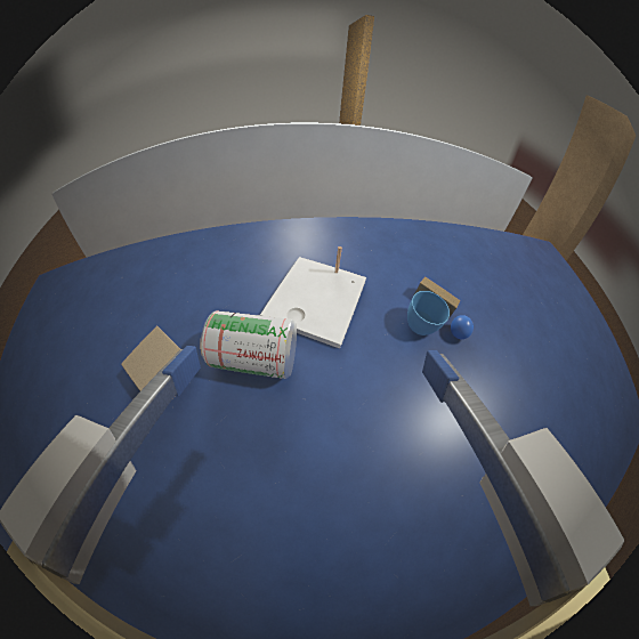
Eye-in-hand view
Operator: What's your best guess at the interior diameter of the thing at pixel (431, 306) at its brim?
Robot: 6 centimeters.
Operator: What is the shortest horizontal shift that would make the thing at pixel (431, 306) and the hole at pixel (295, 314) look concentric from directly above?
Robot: 20 centimeters.
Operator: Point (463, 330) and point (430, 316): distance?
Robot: 6 centimeters.
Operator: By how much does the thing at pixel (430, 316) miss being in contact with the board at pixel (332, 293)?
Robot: 8 centimeters.
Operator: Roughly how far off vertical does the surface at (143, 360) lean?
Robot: 90°.
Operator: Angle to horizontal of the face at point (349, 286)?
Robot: 1°.
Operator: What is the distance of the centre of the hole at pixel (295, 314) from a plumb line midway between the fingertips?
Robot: 17 centimeters.
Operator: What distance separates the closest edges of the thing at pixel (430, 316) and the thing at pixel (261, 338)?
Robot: 17 centimeters.
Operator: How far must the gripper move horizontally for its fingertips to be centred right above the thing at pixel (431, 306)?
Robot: 25 centimeters.
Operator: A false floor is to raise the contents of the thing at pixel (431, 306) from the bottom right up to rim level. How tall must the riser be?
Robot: 4 centimeters.
